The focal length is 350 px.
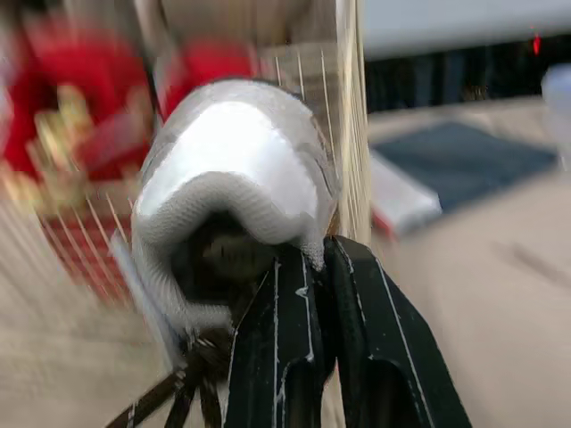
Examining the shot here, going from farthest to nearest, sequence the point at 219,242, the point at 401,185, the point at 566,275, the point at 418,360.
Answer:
1. the point at 401,185
2. the point at 566,275
3. the point at 219,242
4. the point at 418,360

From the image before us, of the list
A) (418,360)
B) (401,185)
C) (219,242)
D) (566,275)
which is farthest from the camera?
(401,185)

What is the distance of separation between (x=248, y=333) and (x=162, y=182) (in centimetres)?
3.4

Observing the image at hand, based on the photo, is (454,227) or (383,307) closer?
(383,307)

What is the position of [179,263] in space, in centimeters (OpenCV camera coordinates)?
(-2.5, 1.1, 8.2)

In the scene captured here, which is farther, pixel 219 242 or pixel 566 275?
pixel 566 275

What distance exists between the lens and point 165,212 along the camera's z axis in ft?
0.22

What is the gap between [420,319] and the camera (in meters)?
0.06

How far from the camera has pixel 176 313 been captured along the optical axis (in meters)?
0.08

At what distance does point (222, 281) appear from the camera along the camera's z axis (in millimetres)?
89

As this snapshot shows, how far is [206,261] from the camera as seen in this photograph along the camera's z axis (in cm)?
8.7

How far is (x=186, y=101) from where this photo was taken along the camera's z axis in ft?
0.32

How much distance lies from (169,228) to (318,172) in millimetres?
40

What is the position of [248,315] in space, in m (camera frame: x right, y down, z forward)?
(-0.007, 0.019, 0.066)

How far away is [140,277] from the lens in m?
0.08

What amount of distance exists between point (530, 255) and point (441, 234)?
7.2cm

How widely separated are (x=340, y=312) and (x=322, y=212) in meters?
0.03

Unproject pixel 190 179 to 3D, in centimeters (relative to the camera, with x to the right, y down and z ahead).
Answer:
(-1.8, -0.7, 6.5)

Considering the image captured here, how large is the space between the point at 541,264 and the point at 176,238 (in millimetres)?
306

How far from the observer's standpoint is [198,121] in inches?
3.00

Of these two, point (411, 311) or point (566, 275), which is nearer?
point (411, 311)

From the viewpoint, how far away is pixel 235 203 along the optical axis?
0.07m

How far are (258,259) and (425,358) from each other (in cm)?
4.2
